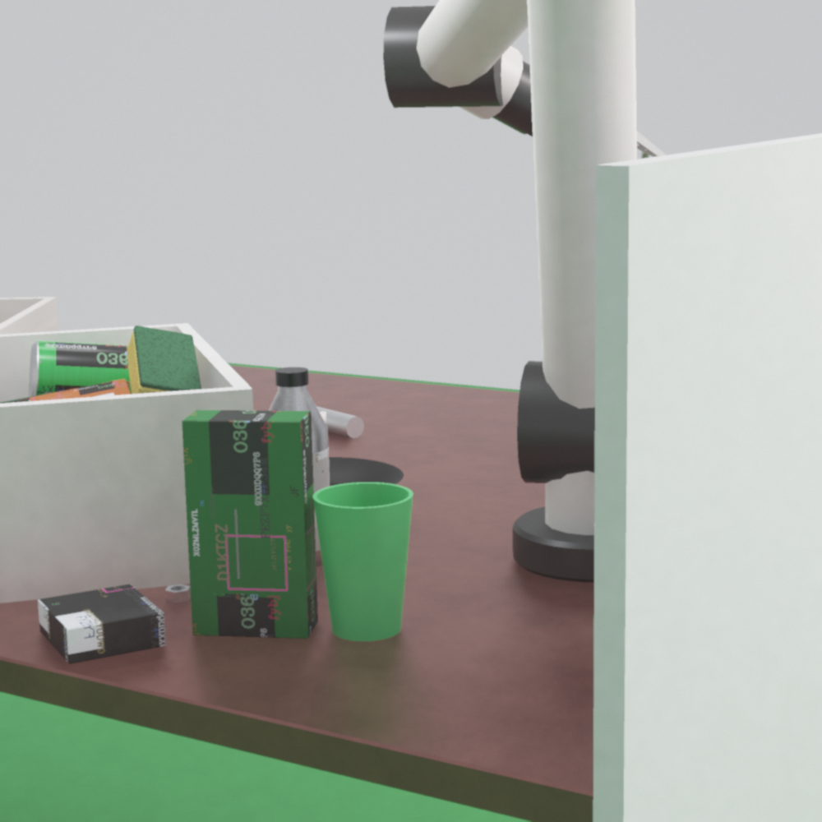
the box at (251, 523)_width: 0.10 m
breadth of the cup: 0.07 m
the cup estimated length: 0.13 m
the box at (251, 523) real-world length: 0.18 m
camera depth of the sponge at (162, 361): 1.53 m
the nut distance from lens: 1.35 m
